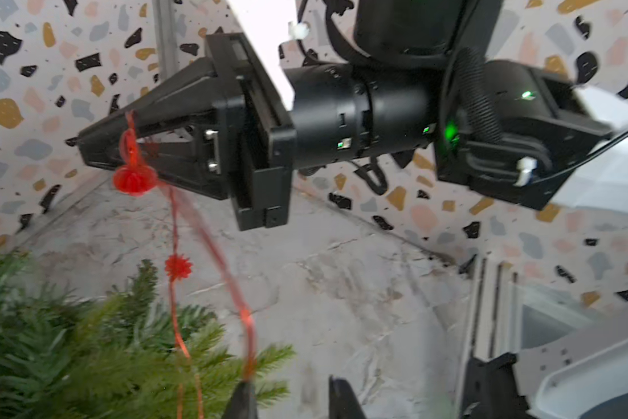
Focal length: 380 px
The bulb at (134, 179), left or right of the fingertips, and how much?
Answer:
8.4 centimeters left.
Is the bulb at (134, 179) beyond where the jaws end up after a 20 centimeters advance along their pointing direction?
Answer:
No.
